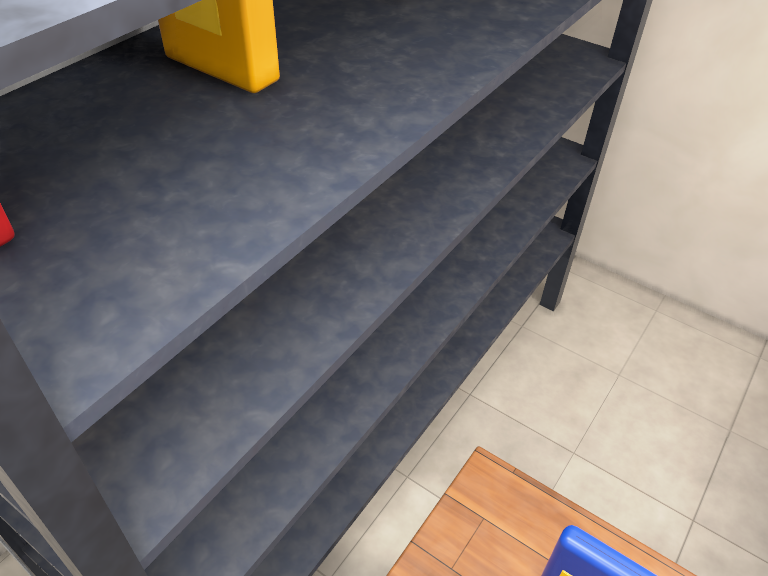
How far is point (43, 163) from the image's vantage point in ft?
3.661

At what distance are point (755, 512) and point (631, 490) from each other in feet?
1.401

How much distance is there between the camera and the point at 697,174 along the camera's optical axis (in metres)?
2.696

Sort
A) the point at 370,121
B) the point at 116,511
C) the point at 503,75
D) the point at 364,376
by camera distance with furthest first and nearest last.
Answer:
1. the point at 364,376
2. the point at 503,75
3. the point at 370,121
4. the point at 116,511

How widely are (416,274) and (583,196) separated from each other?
1341mm

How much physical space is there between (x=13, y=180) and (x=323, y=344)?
608 millimetres

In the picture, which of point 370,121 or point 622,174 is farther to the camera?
point 622,174

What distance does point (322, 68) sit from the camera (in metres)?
1.361

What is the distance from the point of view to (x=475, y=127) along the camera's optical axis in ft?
6.236

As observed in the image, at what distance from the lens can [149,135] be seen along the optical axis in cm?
118.0

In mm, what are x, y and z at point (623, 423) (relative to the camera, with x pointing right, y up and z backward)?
(932, -527, -2631)

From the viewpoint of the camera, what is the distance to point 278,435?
1627 millimetres

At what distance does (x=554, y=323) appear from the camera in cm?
298.7

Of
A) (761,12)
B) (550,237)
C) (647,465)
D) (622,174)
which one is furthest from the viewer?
(622,174)

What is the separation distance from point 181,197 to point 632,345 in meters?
2.343

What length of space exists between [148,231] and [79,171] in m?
0.207

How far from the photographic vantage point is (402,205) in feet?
5.411

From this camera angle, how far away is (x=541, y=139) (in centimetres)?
186.6

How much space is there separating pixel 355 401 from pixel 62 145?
0.898 metres

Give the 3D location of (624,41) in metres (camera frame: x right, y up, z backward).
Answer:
(0.765, 0.785, -2.153)

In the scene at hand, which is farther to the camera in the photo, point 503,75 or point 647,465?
point 647,465

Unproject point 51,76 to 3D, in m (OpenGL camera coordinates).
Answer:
(-0.646, 0.411, -1.314)

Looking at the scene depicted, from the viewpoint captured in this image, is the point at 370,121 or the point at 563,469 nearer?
the point at 370,121
